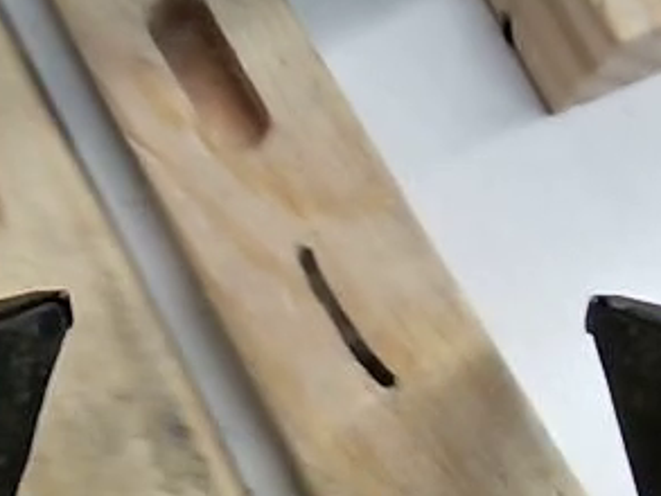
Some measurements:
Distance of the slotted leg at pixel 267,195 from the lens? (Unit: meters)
I'd say 0.112 m.
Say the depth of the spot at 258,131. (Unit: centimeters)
Roughly 11.8 cm from the viewpoint.
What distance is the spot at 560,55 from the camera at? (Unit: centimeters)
I'd estimate 13.0 cm.
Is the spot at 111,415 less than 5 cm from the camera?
no
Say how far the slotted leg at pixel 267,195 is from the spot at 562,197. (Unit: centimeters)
That's roughly 6.1 cm.
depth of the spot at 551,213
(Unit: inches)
Depth: 5.3 in.
